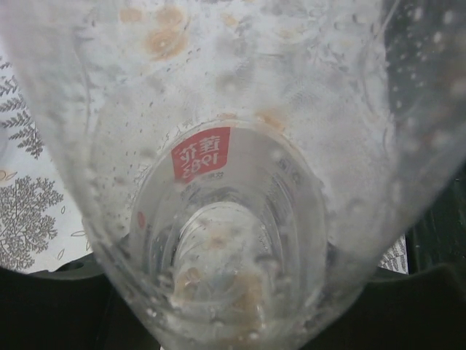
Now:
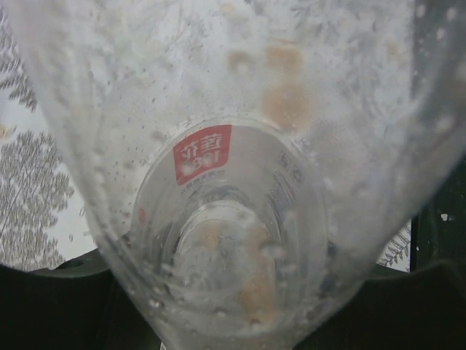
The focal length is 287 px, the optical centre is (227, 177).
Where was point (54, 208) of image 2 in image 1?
[33, 249]
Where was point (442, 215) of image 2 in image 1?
hidden
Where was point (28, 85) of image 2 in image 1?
[37, 137]
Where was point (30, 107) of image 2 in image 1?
[34, 155]
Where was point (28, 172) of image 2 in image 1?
[17, 213]
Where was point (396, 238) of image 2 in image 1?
hidden
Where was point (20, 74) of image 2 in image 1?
[32, 127]
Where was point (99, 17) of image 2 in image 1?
[109, 86]
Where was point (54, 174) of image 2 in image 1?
[42, 216]
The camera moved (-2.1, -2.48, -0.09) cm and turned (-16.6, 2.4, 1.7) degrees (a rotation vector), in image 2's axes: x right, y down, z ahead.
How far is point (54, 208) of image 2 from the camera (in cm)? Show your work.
Same point in image 1: (33, 249)
Lens distortion: small
Corrected for the turn = (33, 249) rotated by (16.6, -2.4, -1.7) degrees = (23, 171)
Shift in y = 171 - 208 = -37 px
Pixels from centre = 171 - 177 = -6 px
Depth = (focal length * move down - pixels from centre * move ahead) / shift = (287 * (-2.48) - (-6) * (-0.09)) / (-37) = (-711.76 - 0.54) / (-37) = -712.3 / (-37) = 19.3 cm
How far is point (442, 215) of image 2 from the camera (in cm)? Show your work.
Same point in image 1: hidden, so can't triangulate
Depth ≈ 22.8 cm
